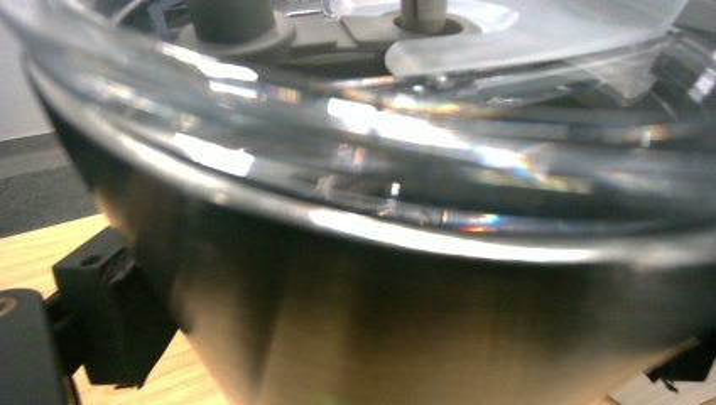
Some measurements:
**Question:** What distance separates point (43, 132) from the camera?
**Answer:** 1.51m.

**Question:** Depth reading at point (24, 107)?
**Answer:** 1.43m.

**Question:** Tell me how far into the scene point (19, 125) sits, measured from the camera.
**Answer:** 1.46m.

